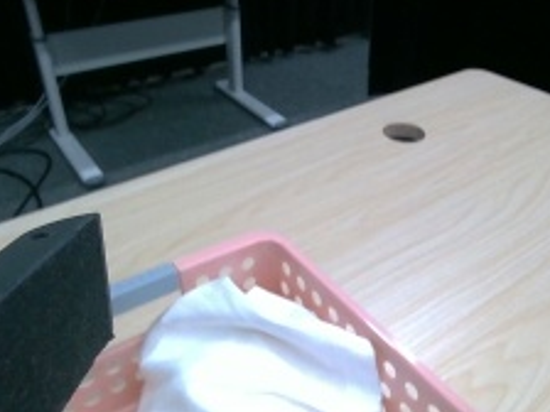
Input: how far away is the point at (514, 25) from the cloth @ (256, 403)
(in centimeters)
If something is missing from the image, reply 'absent'.
Output: That's roughly 169 cm.
